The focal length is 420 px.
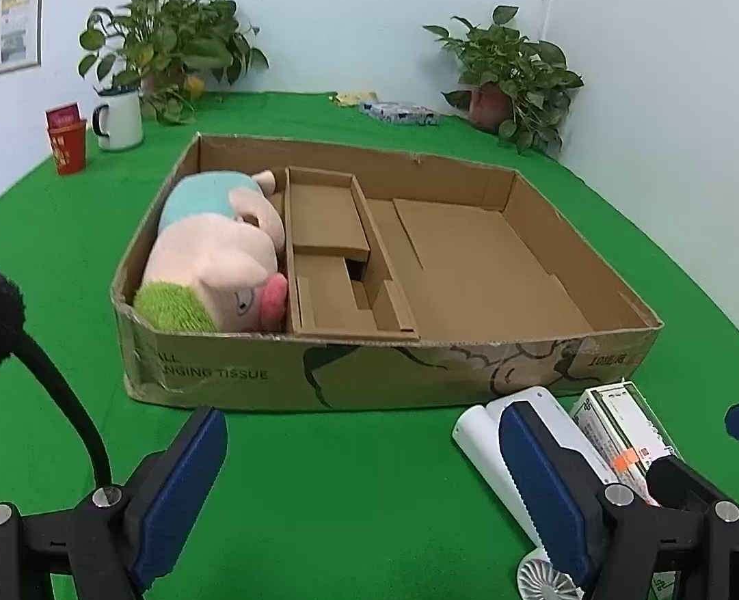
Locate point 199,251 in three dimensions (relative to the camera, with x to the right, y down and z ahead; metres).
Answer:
(-0.104, -0.030, 0.240)

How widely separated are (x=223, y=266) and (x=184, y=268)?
2.5 centimetres

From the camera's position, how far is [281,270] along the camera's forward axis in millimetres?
304

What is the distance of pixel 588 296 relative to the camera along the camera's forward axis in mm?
404

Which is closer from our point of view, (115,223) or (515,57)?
(115,223)

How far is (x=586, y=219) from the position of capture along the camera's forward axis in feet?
2.267

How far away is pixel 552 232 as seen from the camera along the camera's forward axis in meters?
0.468

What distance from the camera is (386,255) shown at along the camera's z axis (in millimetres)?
325

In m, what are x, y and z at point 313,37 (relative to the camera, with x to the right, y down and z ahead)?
(-0.157, -0.747, 1.017)

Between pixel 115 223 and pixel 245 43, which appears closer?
pixel 115 223

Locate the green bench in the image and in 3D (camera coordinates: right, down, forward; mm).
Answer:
(333, 539), at (-19, 134, 207)

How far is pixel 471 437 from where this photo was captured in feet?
0.819

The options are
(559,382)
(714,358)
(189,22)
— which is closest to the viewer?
(559,382)

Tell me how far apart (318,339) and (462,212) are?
0.387 meters

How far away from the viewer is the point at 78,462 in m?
0.201

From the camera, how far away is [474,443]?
0.247 m

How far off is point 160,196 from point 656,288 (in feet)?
2.163

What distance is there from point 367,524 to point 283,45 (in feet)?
3.932
